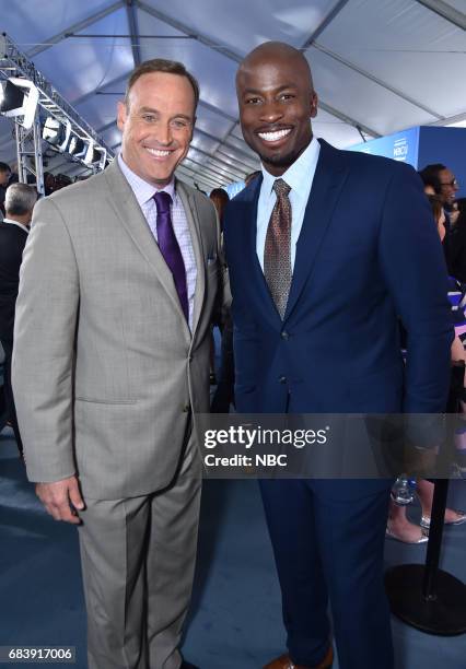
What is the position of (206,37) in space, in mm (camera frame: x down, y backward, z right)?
(-5788, -9766, -522)

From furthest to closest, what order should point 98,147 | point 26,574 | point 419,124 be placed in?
point 98,147, point 419,124, point 26,574

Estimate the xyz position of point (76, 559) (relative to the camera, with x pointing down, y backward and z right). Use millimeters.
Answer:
(1152, -2568, -805)

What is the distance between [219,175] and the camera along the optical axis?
29.1 m

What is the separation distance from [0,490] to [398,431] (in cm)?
283

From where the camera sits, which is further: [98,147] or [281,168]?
[98,147]

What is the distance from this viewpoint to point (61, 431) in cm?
138

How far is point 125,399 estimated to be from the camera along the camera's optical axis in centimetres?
143

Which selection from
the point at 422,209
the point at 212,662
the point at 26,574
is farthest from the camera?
the point at 26,574

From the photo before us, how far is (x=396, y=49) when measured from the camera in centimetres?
765

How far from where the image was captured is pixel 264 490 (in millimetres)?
1645

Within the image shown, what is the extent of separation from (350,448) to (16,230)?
9.60 ft

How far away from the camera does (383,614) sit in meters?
1.48

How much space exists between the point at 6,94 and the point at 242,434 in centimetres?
794

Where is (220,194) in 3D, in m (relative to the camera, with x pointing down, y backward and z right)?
(-1.43, -5.11, -0.13)

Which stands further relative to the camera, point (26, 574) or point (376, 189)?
point (26, 574)

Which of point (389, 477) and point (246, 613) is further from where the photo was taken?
point (246, 613)

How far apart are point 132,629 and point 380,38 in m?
8.44

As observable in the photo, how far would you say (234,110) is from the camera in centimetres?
1434

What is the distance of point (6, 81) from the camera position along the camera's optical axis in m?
7.47

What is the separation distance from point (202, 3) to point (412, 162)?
4426mm

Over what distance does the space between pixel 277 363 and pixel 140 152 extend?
2.40 feet

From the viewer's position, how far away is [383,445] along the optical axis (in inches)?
55.2
